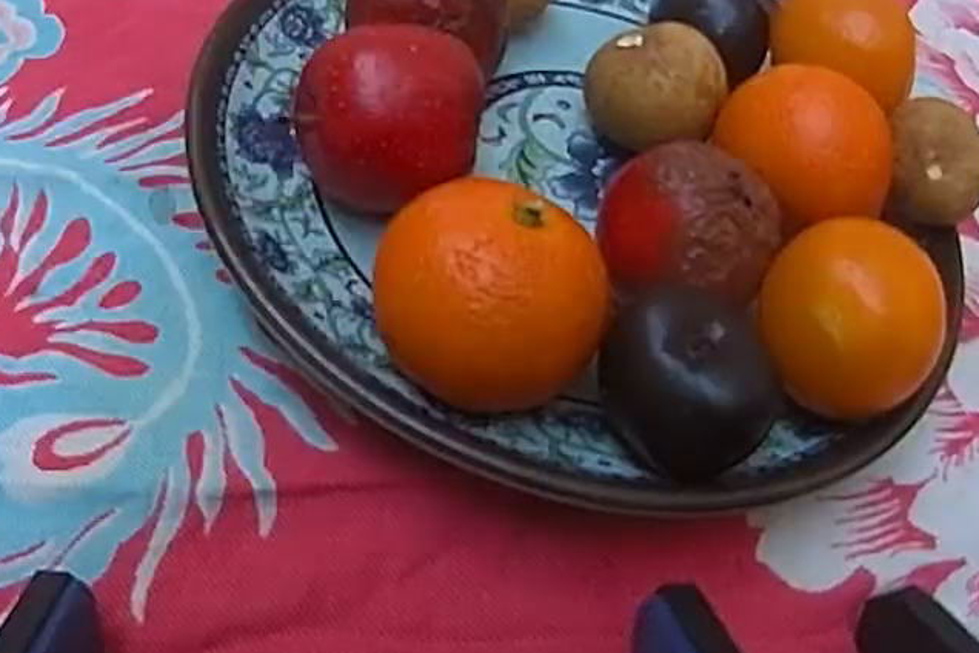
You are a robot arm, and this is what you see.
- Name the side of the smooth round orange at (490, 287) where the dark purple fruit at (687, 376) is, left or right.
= right
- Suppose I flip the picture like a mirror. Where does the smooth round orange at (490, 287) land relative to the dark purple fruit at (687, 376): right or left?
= right
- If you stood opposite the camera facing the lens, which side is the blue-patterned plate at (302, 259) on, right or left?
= right
